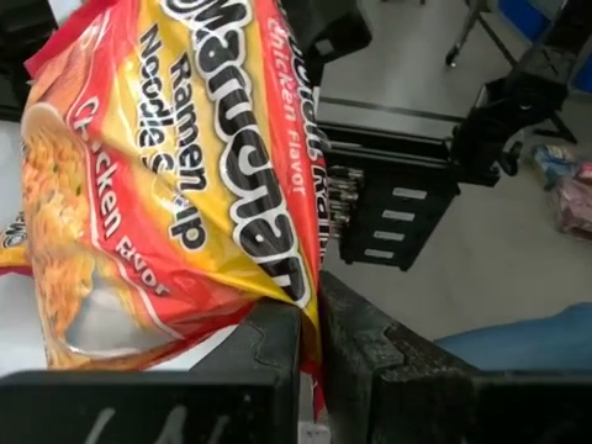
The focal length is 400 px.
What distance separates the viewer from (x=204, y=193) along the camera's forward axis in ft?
0.305

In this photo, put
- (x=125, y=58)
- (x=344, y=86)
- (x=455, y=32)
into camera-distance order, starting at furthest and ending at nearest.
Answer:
(x=455, y=32), (x=344, y=86), (x=125, y=58)

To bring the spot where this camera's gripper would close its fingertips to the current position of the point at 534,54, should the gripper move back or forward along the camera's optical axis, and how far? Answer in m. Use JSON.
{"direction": "forward", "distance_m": 0.350}

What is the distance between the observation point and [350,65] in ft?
9.005

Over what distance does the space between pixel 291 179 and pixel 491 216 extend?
74.84 inches

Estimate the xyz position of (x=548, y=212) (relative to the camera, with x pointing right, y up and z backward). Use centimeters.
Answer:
(113.4, 4.1, -186.5)

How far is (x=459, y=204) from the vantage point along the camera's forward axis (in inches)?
71.37

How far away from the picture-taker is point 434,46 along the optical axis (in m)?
3.214

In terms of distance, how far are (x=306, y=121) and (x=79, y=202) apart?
0.223 feet

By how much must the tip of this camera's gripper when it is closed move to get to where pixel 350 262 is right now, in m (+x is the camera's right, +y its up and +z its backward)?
(0.085, -0.045, -0.547)

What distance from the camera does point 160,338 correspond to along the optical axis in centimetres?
9.7

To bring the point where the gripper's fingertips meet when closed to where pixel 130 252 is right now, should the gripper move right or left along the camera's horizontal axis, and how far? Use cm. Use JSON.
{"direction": "left", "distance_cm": 4.5}

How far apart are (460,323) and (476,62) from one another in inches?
95.88

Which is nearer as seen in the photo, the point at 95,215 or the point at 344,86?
the point at 95,215

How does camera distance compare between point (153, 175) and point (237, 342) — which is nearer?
point (237, 342)

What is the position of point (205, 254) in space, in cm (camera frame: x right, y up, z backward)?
(-2.1, -0.8, -9.1)

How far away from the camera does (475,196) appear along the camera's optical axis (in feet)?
6.152

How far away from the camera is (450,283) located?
1479 mm

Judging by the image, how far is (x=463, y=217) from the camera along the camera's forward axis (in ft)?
5.753

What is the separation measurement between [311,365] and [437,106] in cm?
266.4

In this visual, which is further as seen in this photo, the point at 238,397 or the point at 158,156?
the point at 158,156

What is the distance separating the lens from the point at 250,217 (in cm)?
8.7

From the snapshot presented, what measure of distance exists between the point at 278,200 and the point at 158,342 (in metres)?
0.048

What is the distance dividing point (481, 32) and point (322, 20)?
3982 millimetres

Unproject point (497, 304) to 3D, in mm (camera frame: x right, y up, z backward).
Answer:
(706, -289, -1442)

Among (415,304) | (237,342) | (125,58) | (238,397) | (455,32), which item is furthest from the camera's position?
(455,32)

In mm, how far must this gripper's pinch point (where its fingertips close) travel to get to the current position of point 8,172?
472
